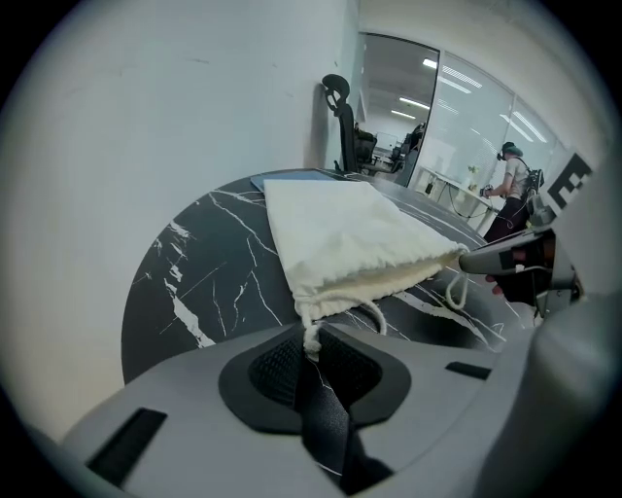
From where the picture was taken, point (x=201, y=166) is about 9.8in away.
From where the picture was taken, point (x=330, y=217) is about 7.8in away.
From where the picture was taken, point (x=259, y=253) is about 6.6in away.
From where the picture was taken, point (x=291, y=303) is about 5.0in away.
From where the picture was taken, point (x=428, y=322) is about 4.6in away.
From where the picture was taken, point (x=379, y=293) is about 5.3in away.
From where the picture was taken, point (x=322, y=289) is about 4.8in away.
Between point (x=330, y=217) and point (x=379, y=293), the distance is 4.6in.
